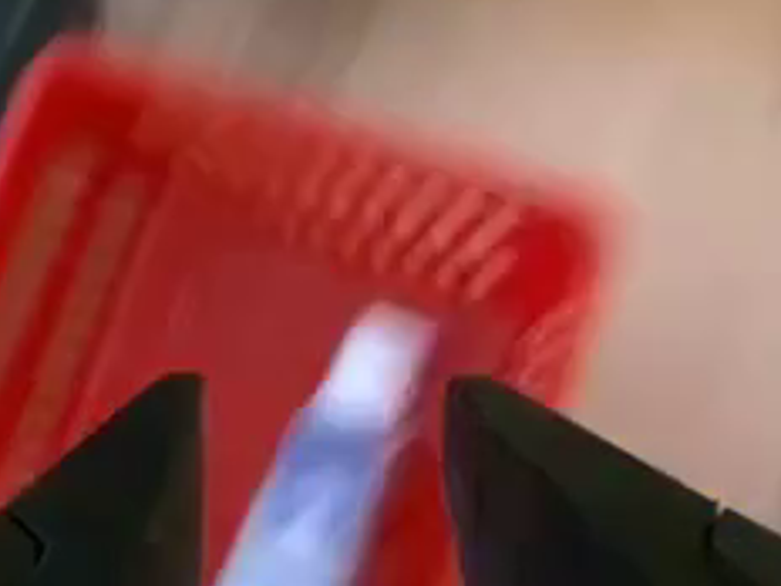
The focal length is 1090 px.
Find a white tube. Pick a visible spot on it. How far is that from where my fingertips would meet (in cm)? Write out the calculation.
Where the fingertips would meet: pixel (332, 435), depth ≈ 11.0 cm
White tube: pixel (308, 506), depth ≈ 22.1 cm
Forward = object depth - fingertip depth = 22.1 - 11.0 = 11.1 cm
Right of the fingertips ≈ 0.5 cm
Down from the fingertips ≈ 3.4 cm
Straight-line distance = sqrt(forward^2 + right^2 + down^2) = sqrt(11.1^2 + 0.5^2 + 3.4^2) = 11.6 cm
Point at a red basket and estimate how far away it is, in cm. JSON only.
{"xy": [257, 304], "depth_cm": 24.9}
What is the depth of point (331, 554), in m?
0.22
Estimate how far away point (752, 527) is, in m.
0.07
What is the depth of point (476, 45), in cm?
25.1
